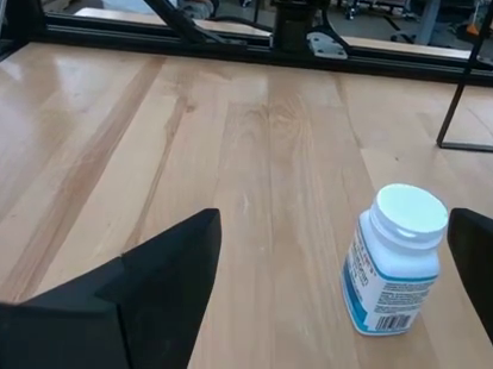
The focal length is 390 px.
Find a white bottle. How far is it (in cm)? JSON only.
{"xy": [388, 275], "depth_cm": 19.8}
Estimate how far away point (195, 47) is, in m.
0.54
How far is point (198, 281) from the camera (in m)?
0.09
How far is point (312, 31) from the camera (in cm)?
56.6
